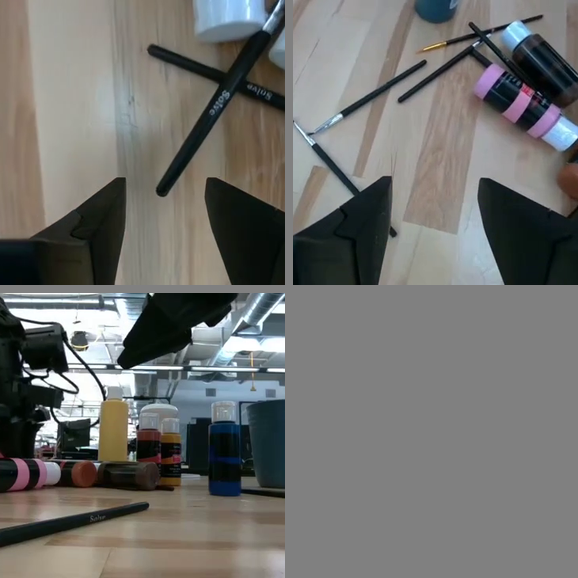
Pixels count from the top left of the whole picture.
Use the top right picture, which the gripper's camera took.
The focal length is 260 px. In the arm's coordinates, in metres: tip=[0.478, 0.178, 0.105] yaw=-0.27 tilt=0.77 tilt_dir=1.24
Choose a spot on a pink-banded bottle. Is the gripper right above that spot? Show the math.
Pink-banded bottle: pixel (519, 104)
Spot straight below the gripper: (415, 219)
Offset right in the picture ≈ 0.090 m
Offset up in the picture ≈ 0.096 m
Picture right, in the arm's axes = (cos(yaw), sin(yaw)) = (cos(-0.27), sin(-0.27)) = (0.964, -0.267)
Picture up, in the arm's axes = (-sin(yaw), cos(yaw)) = (0.267, 0.964)
Move = offset right × picture right + offset up × picture up = 0.090 × (0.964, -0.267) + 0.096 × (0.267, 0.964) = (0.112, 0.069) m
Target = tip + move = (0.478, 0.178) + (0.112, 0.069) = (0.590, 0.247) m
Distance to move = √(0.112² + 0.069²) = 0.132 m
Lined up (within 0.02 m)? 0.132 ≥ 0.02, so no
